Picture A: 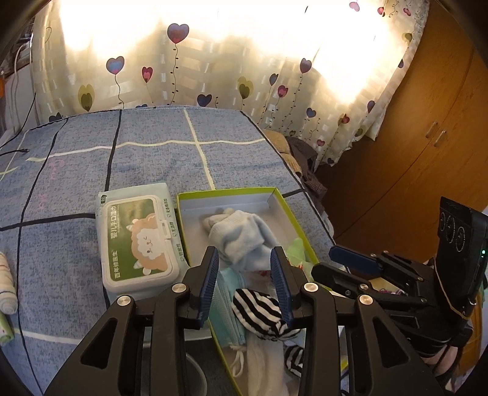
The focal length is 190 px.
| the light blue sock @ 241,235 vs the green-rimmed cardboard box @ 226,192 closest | The light blue sock. |
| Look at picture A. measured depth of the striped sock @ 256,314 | 14.9 cm. |
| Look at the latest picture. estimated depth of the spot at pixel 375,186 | 74.5 cm. |
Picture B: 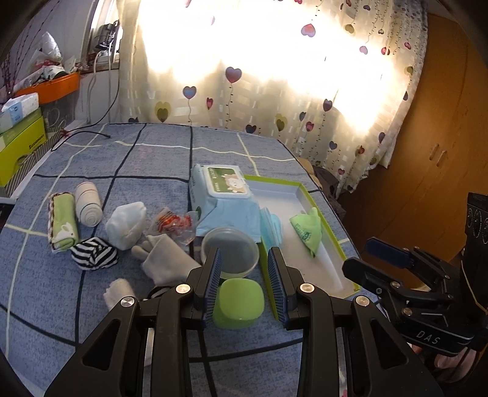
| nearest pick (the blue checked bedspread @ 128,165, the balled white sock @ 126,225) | The balled white sock. |
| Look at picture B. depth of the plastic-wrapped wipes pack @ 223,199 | 26.1 cm. |
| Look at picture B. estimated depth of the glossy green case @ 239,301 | 17.3 cm. |
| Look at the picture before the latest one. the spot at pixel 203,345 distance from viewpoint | 15.1 cm. |
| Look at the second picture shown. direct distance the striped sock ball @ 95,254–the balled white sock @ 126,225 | 6.2 cm. |
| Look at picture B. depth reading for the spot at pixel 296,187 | 44.0 cm. |
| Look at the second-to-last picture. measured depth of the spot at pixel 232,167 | 33.4 cm. |
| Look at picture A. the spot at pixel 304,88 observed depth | 62.4 cm. |
